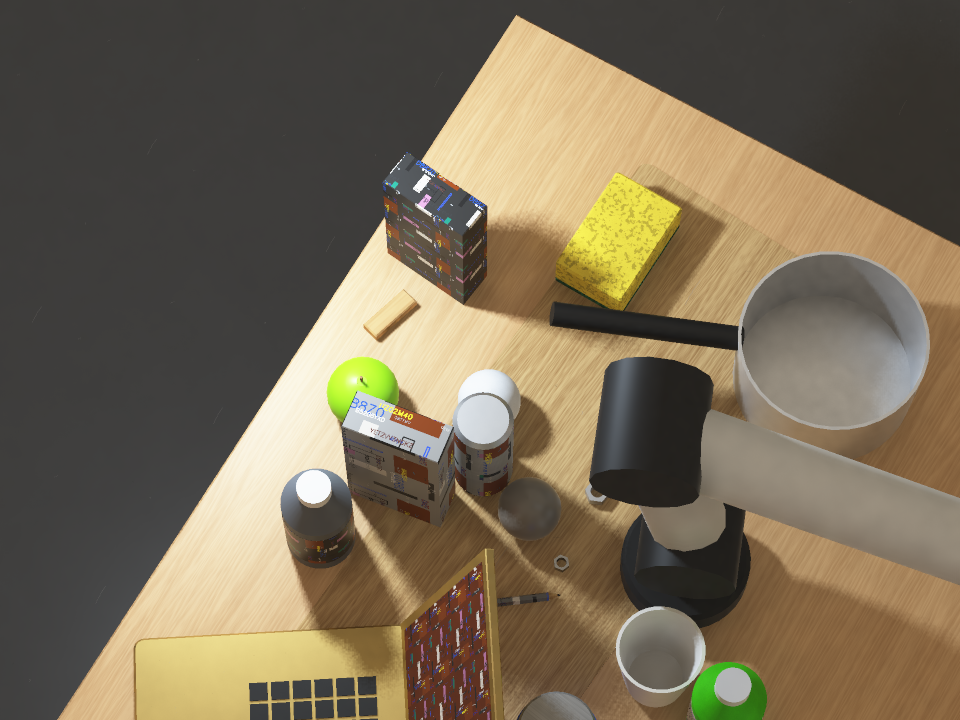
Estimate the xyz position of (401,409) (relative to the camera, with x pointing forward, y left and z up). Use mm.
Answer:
(2673, 67, -42)

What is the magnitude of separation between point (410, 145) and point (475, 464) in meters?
1.032

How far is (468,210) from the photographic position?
2.756m

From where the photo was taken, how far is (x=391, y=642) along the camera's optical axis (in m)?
2.768

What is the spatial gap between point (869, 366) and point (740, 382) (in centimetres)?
13.6

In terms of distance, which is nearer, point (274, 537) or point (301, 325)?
point (274, 537)

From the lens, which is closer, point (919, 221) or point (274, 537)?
point (274, 537)

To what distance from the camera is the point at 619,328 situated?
2769 mm

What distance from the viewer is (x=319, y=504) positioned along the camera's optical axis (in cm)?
269.1

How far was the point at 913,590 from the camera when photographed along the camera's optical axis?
9.184 feet

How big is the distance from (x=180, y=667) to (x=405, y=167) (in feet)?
1.580

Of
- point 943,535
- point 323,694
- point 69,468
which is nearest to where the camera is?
point 943,535

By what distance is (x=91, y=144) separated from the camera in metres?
3.716

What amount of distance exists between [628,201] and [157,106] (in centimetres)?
100.2

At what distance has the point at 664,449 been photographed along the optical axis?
244.1 centimetres

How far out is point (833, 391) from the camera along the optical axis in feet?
9.389

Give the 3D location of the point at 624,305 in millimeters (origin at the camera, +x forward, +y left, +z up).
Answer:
(2879, -132, 50)
